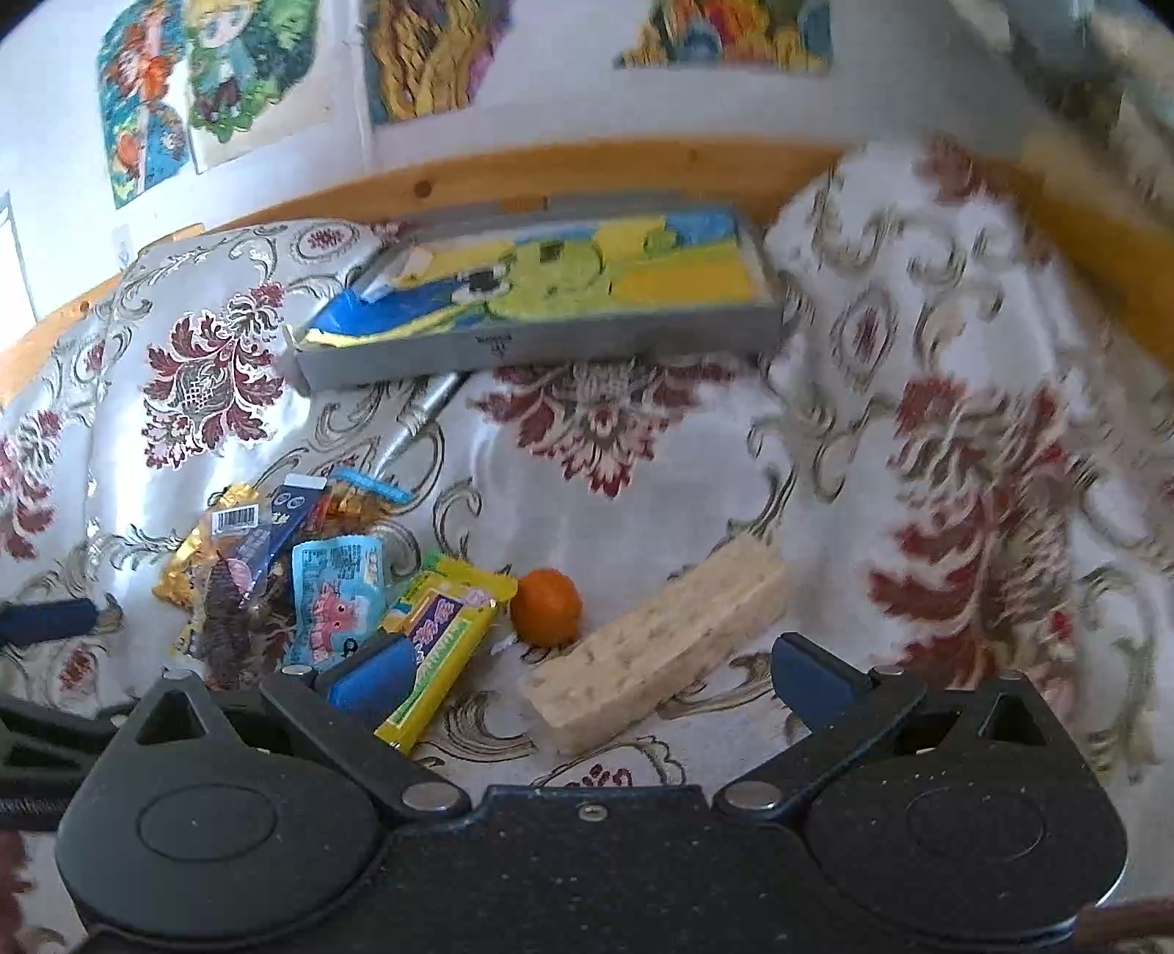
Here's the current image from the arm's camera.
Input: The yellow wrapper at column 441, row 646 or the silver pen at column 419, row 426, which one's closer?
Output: The yellow wrapper.
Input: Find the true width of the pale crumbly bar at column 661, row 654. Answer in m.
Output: 0.039 metres.
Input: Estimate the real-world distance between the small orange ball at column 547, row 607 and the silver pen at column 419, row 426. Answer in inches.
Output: 6.6 inches.
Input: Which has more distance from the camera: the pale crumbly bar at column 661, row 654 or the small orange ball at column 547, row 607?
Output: The small orange ball.
